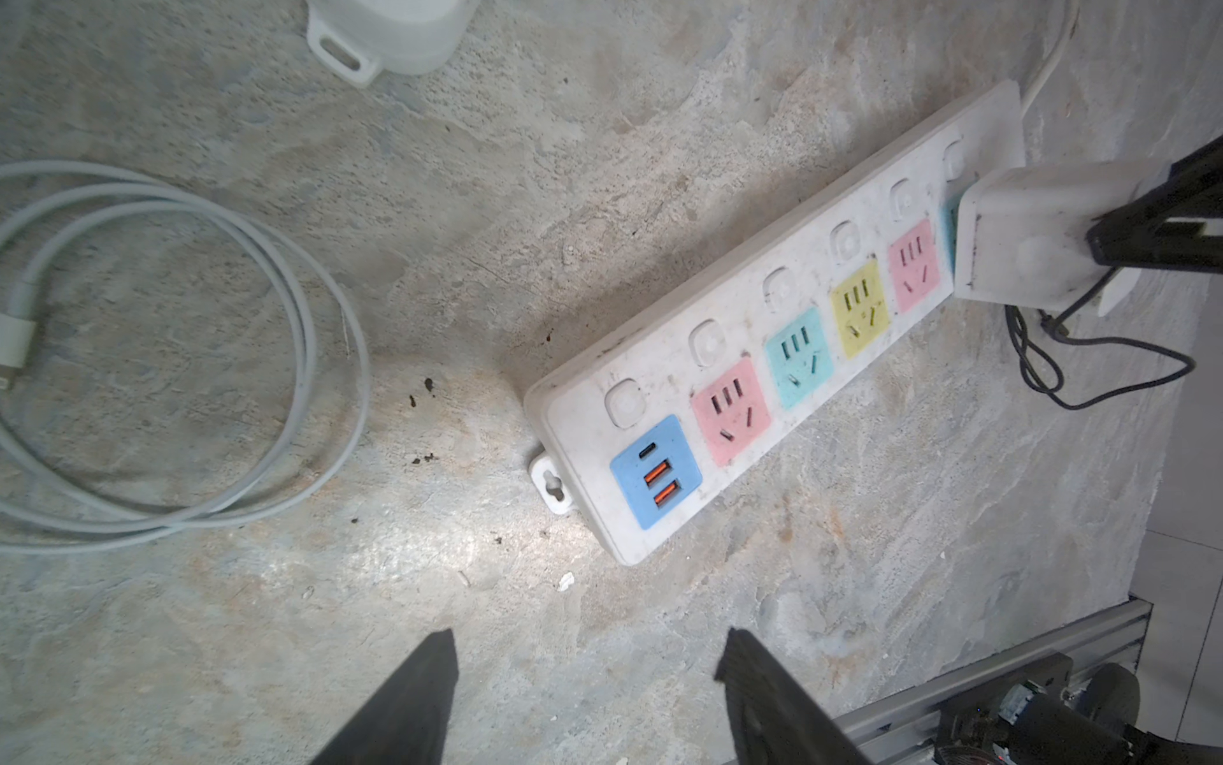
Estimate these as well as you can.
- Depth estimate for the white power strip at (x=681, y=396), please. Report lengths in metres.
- About 0.167 metres.
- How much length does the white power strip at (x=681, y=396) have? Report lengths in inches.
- About 11.9 inches.
